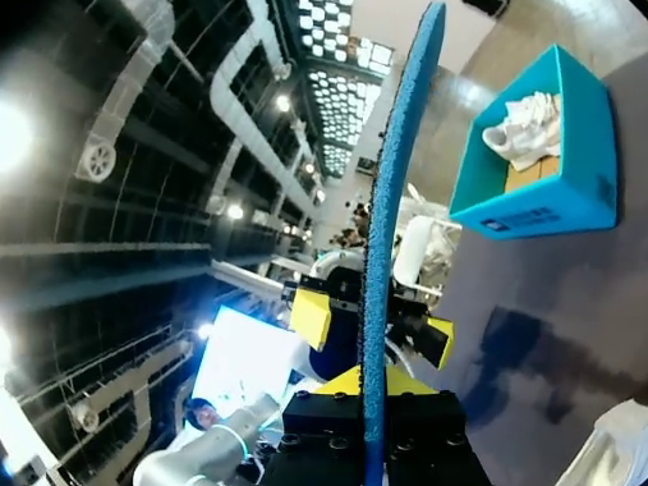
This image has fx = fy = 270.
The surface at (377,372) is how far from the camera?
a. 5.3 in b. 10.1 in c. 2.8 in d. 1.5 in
c.
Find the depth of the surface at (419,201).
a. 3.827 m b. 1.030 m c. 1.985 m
c.
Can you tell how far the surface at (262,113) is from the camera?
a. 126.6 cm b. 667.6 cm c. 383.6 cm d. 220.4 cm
b.
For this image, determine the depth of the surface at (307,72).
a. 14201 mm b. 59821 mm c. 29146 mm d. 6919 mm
d.
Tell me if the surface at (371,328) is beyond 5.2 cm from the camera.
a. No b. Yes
b.
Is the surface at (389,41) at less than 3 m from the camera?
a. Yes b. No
b.
